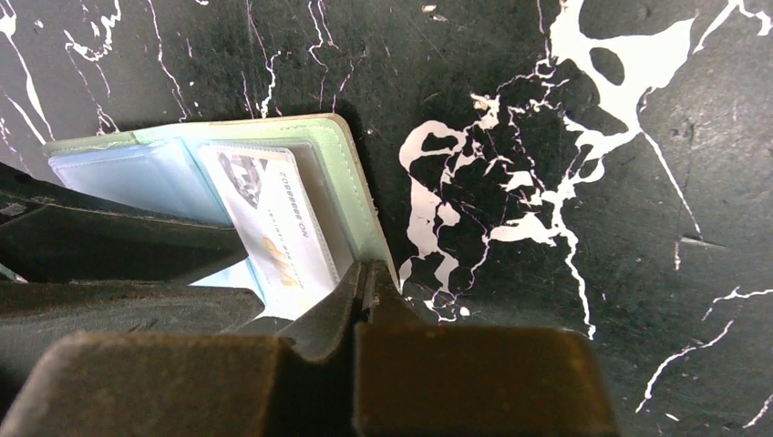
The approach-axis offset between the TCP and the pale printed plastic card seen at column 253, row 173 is 0.9 inches.
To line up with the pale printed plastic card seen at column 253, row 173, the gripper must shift left.
